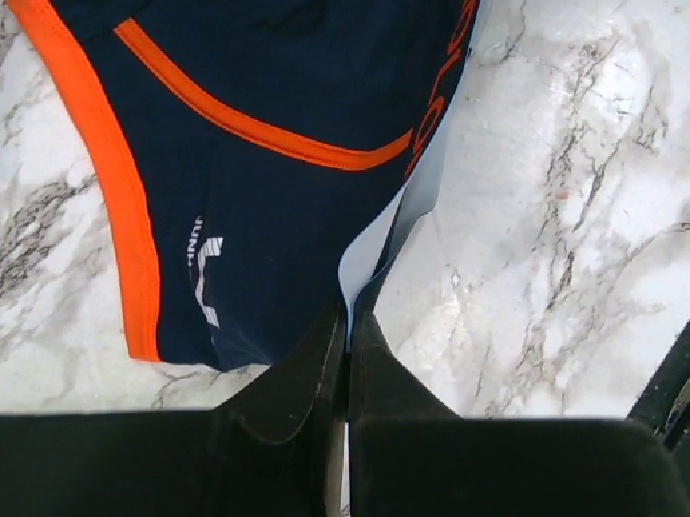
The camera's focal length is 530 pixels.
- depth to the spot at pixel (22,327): 0.257 metres.
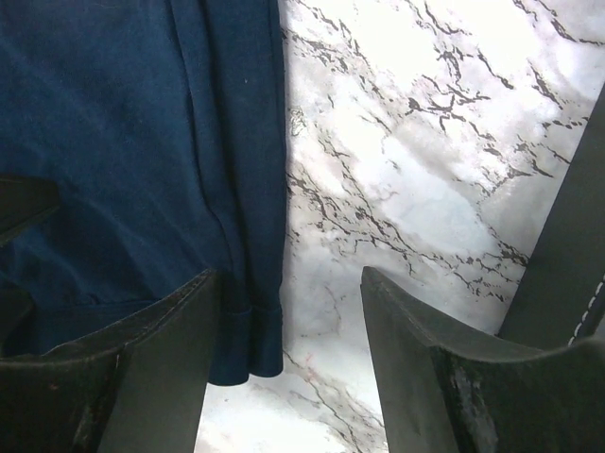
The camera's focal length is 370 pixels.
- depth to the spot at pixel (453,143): 0.130 metres.
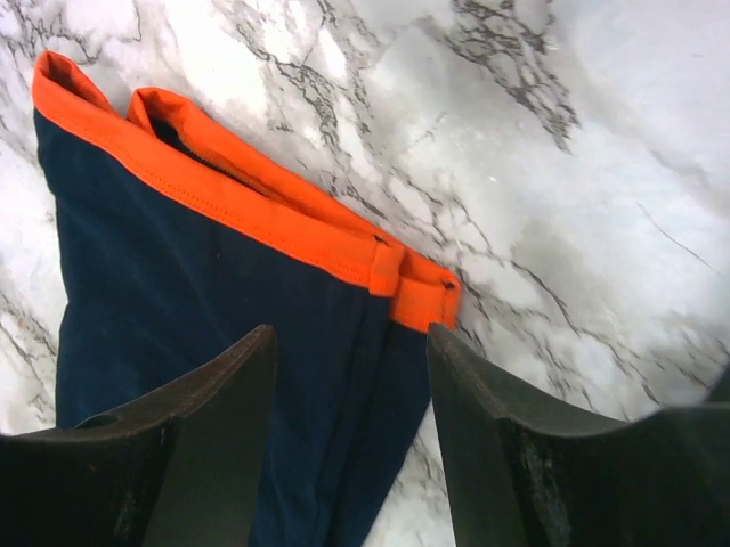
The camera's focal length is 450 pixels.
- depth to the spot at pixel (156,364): 0.211 metres.
